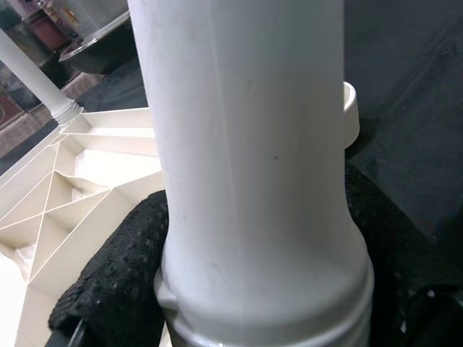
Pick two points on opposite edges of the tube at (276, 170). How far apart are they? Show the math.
Actual span ~ 3.7 cm
Opposite edges: (166, 180), (344, 164)
Apparent span = sqrt((344 - 166)**2 + (180 - 164)**2) = 179 px
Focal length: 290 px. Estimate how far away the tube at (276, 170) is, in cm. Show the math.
Depth = focal length * actual span / apparent span = 290 * 3.7 / 179 = 6.0 cm
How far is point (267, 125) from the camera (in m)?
0.06
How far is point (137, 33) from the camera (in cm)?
6.3
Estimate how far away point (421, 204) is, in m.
0.17
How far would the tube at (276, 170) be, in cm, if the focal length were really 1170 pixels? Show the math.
Depth = focal length * actual span / apparent span = 1170 * 3.7 / 179 = 24.2 cm
